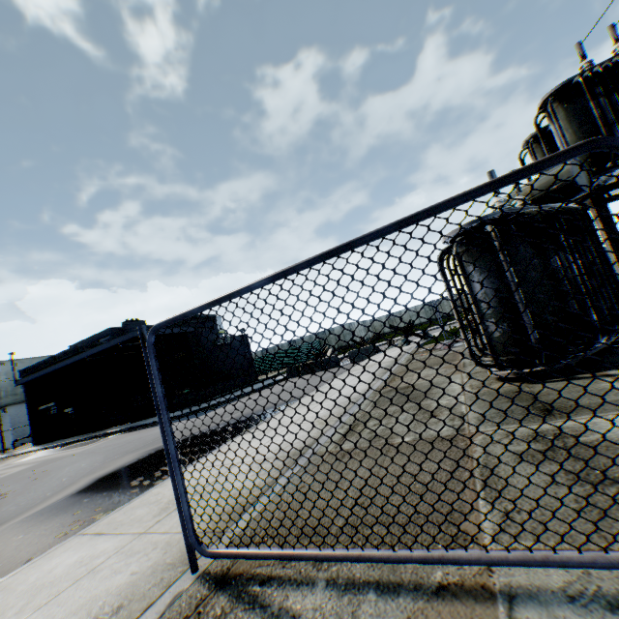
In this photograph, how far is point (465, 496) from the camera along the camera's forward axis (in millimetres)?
2631

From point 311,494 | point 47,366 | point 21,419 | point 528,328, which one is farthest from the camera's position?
point 21,419

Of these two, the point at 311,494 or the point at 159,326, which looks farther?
the point at 311,494

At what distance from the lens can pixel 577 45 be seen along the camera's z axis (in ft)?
28.3

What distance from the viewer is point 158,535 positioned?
3.56 metres

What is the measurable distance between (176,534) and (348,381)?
8569mm

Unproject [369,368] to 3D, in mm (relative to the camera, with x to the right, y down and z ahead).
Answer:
(2626, 2584, 13445)

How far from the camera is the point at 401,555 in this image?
6.33 ft

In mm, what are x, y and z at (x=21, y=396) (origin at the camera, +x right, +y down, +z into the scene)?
(-33759, 10156, 36312)

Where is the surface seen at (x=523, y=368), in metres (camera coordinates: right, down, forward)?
(3.72, 1.03, 5.37)

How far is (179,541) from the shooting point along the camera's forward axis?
10.8 ft

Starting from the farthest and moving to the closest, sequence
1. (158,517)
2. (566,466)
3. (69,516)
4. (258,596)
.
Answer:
1. (69,516)
2. (158,517)
3. (566,466)
4. (258,596)

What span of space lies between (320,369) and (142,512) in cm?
1802

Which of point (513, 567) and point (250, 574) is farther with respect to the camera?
point (250, 574)

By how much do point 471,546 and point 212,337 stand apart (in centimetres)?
2788

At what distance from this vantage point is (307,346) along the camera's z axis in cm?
3941

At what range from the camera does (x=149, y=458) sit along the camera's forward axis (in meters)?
9.00

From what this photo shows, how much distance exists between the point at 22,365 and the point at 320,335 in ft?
120

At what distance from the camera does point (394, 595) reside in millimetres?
1875

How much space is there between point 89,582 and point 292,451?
9.49ft

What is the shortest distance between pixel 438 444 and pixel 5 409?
160 feet

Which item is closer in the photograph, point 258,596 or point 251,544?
point 258,596

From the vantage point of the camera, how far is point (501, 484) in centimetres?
266
